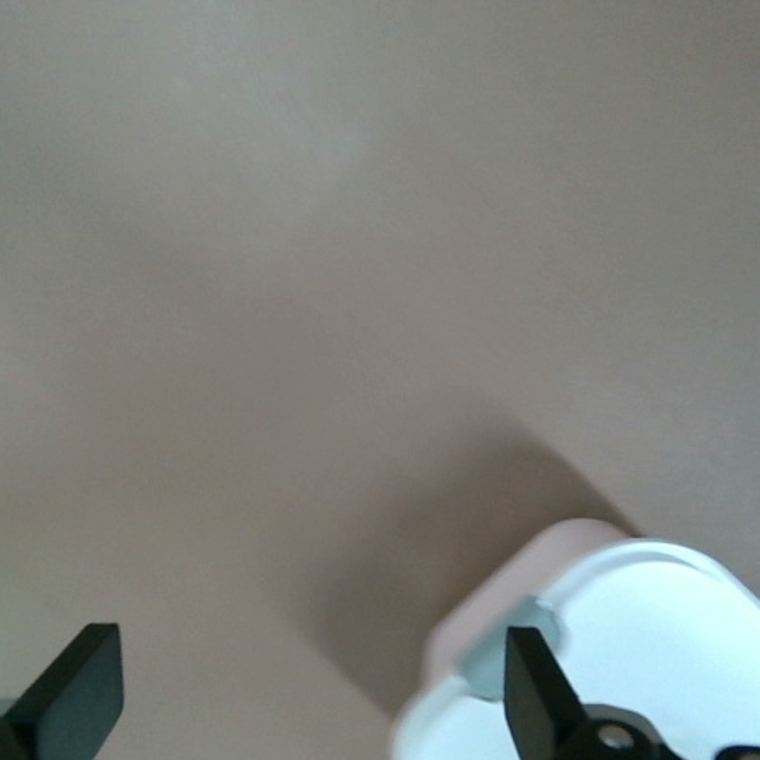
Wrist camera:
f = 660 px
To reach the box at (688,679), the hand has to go right.
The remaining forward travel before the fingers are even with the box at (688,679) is 199 mm.
